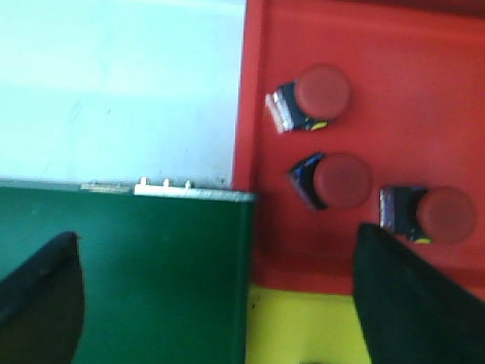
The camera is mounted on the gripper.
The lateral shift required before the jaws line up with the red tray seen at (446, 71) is 0.182 m to the right.
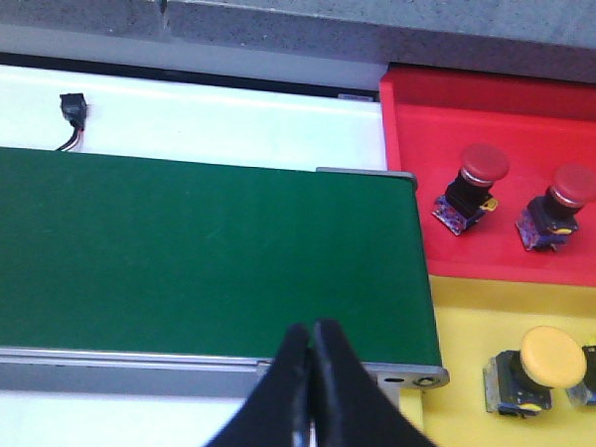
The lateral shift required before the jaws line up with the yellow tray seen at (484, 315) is 0.132 m to the right.
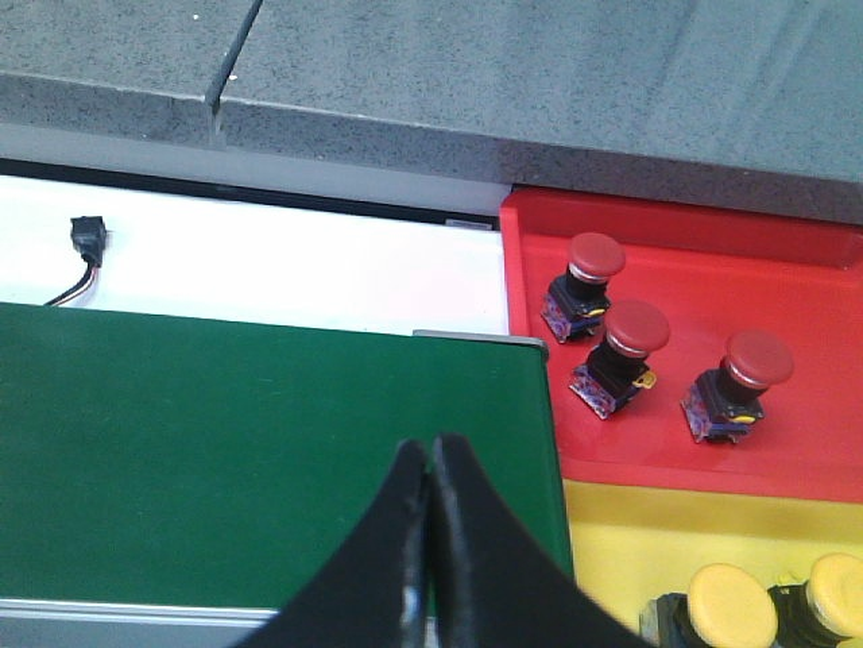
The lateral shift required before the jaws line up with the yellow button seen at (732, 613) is 0.125 m to the right.
